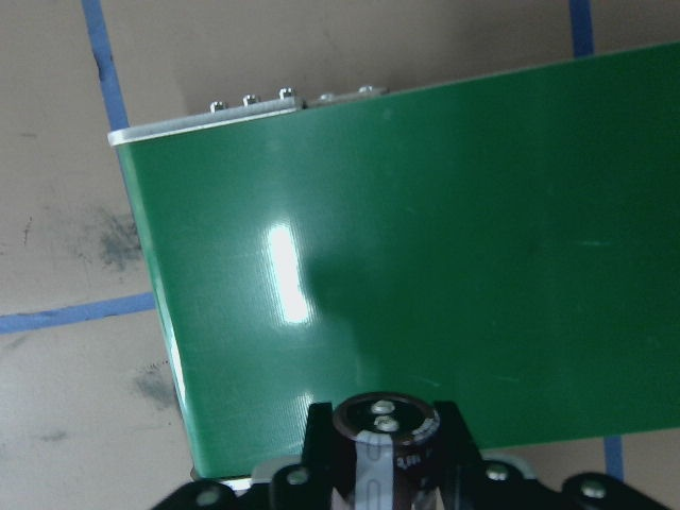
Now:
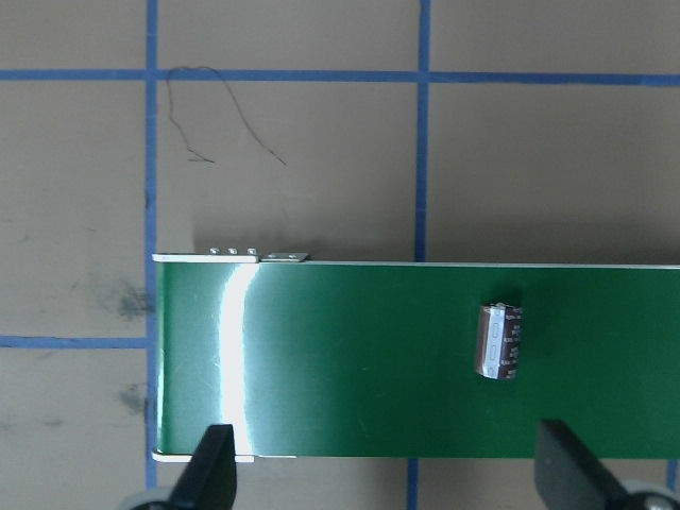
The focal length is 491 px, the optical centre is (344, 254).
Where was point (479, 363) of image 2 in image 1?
out of view
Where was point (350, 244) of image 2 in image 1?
[455, 72]
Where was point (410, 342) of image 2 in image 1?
[627, 213]
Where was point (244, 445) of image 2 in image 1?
hidden
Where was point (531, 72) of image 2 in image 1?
out of view
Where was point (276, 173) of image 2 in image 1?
out of view
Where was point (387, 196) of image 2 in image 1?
out of view
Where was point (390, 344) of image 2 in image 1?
[586, 224]
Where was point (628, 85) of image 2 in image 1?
out of view
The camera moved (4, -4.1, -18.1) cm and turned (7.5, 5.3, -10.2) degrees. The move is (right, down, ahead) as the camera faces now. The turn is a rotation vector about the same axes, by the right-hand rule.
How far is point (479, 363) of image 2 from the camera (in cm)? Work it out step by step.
Same point in image 1: out of view, so can't triangulate
Estimated depth ≈ 37.9 cm
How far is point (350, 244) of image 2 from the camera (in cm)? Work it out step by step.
Same point in image 1: (455, 72)
Lens distortion: small
Without the rotation = (455, 72) rotated by (-7.5, -5.3, 10.2) degrees = (428, 162)
Parallax in y = 162 − 244 = -82 px
Pixels from centre = 162 − 254 = -92 px
Depth = (focal length × move down − pixels from centre × move ahead) / parallax = (491 × (-4.1) − (-92) × (-18.1)) / (-82) = (-2013.1 − 1665.2) / (-82) = -3678.3 / (-82) = 44.9 cm
